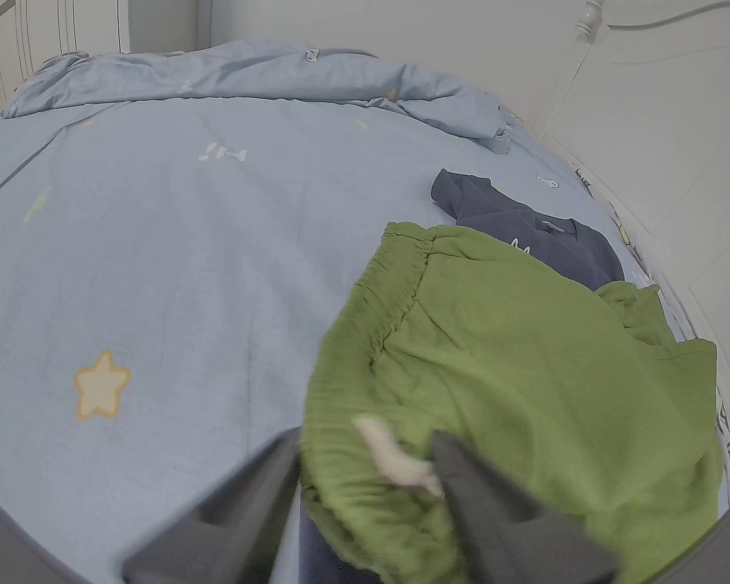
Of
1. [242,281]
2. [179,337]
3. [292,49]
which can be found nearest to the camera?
[179,337]

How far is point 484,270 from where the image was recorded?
0.150 metres

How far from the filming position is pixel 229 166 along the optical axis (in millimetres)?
227

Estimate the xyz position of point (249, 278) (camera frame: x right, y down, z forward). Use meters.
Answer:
(-0.069, -0.009, 0.156)

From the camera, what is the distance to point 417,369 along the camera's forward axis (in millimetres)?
131

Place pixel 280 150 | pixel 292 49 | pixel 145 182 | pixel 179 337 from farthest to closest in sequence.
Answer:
pixel 292 49 → pixel 280 150 → pixel 145 182 → pixel 179 337

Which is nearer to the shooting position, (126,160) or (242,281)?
(242,281)

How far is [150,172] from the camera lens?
200 mm

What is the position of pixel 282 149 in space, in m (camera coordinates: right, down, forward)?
(-0.089, -0.155, 0.268)

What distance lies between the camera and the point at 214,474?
9.0 cm

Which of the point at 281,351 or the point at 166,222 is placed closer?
the point at 281,351

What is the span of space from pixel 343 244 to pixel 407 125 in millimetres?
358

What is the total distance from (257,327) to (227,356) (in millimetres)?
22

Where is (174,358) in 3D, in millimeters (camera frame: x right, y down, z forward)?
(-94, 33, 115)

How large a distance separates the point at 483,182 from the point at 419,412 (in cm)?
28.4

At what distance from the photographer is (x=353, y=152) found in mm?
297

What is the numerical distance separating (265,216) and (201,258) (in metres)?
0.059

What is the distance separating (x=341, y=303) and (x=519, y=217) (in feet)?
0.558

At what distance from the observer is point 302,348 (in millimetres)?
137

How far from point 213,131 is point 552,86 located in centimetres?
103.7

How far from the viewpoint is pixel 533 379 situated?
12.0 cm

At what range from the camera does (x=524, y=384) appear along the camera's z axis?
118 millimetres

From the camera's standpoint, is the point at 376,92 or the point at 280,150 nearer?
the point at 280,150
